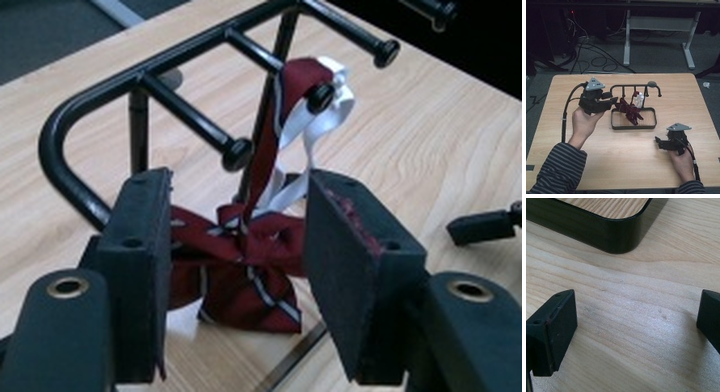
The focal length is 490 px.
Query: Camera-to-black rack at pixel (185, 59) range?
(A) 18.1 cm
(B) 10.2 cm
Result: (A)
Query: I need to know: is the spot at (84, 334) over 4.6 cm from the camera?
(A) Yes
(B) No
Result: (A)
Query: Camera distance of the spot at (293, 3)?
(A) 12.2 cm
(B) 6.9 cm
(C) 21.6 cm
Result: (C)
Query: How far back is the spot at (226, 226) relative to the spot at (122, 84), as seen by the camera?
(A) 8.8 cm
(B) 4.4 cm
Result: (A)
